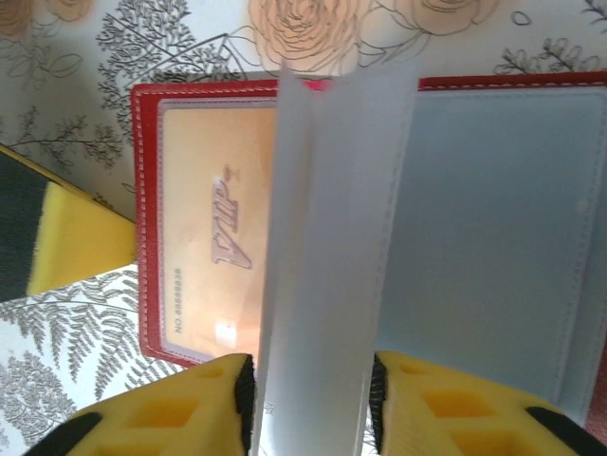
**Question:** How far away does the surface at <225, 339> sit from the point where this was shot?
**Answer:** Approx. 5 inches.

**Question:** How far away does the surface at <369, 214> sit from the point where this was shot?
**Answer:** Approx. 4 inches.

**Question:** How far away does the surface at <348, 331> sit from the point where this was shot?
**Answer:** Approx. 4 inches.

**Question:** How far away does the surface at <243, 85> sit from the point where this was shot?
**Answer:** Approx. 5 inches.

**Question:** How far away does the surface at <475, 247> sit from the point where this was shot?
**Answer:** Approx. 4 inches.

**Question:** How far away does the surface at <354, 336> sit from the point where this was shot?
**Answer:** Approx. 4 inches.

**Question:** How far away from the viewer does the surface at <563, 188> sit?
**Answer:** Approx. 4 inches.

